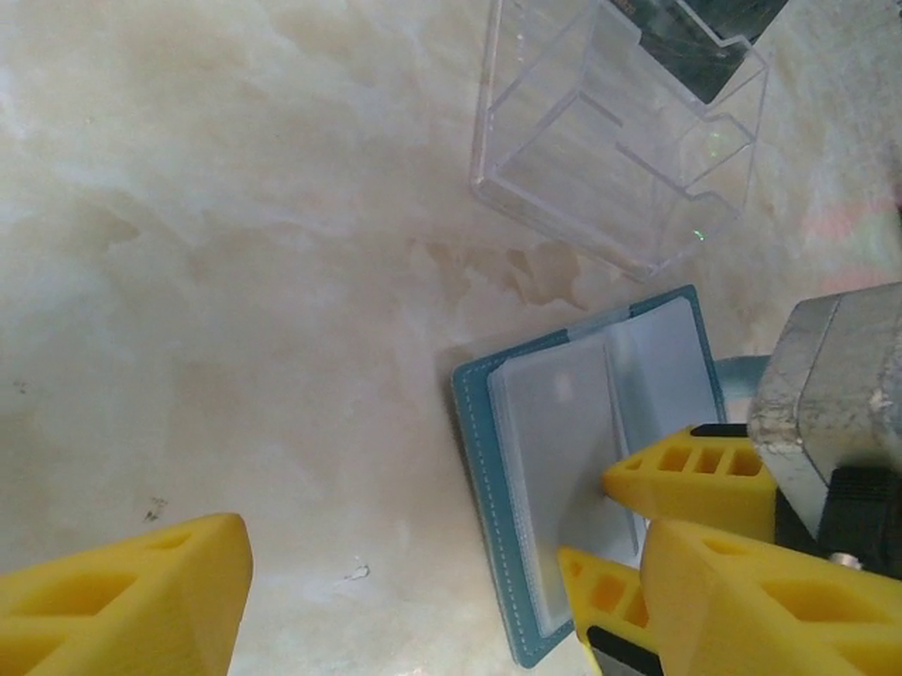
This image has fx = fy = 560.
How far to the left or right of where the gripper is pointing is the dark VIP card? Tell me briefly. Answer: 0.092m to the right, approximately.
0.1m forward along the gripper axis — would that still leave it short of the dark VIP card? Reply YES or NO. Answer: YES
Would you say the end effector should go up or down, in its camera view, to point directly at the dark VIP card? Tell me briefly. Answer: Should be up.
